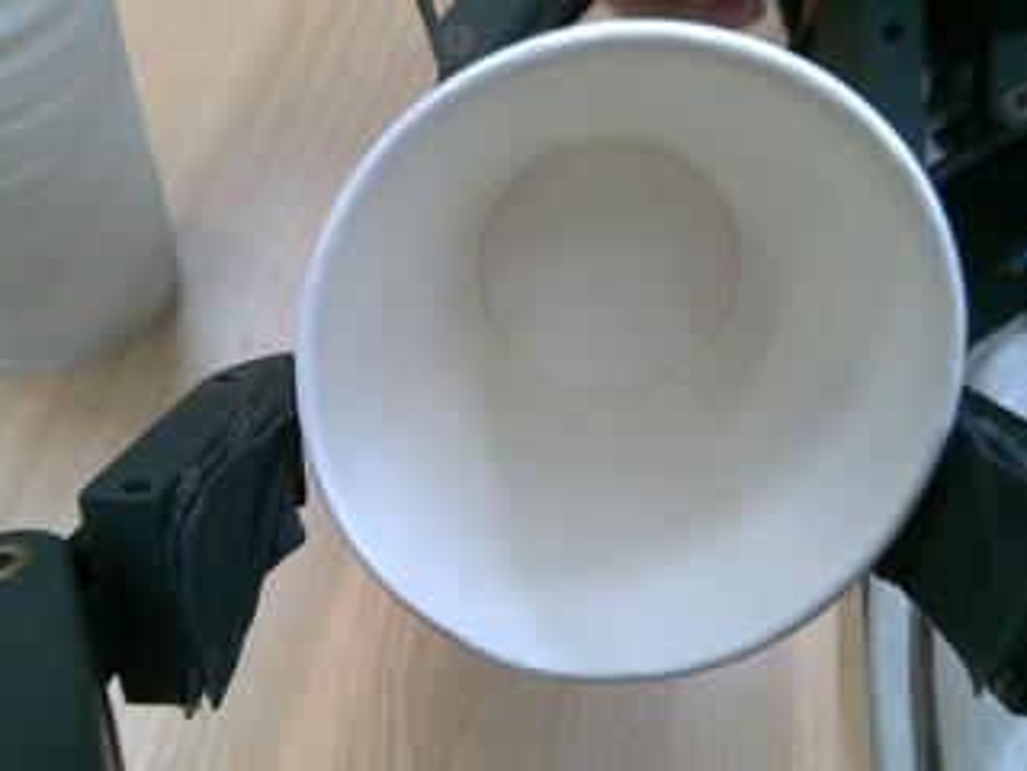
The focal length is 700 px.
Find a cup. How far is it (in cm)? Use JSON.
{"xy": [630, 342], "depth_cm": 10.6}
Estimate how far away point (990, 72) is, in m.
0.112
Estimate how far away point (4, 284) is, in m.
0.162
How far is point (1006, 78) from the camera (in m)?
0.111
